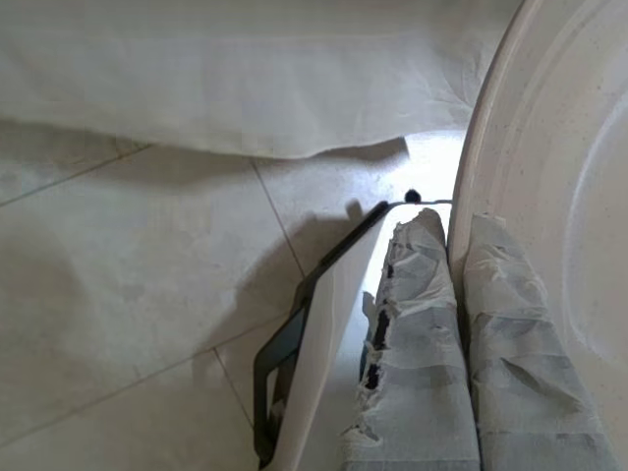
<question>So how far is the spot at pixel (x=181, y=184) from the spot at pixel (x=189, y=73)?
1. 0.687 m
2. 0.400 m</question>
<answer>2</answer>
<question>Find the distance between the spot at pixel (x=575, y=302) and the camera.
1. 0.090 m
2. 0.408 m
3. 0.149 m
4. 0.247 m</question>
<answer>3</answer>
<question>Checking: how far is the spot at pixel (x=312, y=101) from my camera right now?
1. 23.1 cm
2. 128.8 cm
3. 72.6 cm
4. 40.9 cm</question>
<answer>3</answer>
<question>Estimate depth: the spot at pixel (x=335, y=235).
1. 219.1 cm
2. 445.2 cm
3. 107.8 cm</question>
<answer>3</answer>
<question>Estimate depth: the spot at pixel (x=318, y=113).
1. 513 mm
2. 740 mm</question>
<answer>2</answer>
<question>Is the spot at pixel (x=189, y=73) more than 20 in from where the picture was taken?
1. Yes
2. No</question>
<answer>1</answer>
